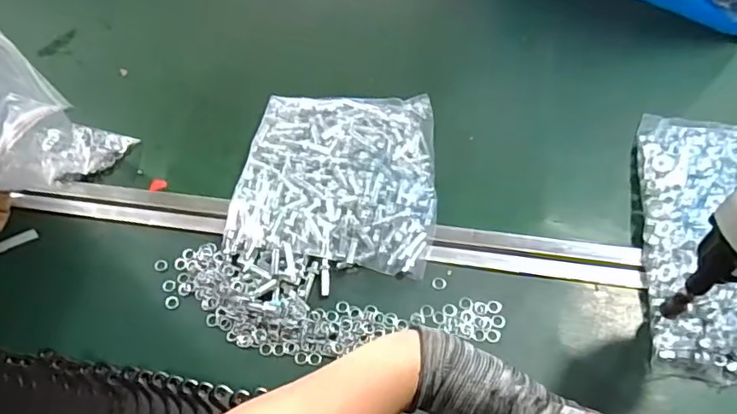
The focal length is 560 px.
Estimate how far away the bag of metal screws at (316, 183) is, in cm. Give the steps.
Edge pixels: (231, 195), (437, 194)
Physical span ≈ 20.6 cm
Span in the image = √((437 − 231)² + (195 − 194)²) = 206 px
Depth = focal length × physical span / span in the image = 560 × 20.6 / 206 = 56.0 cm
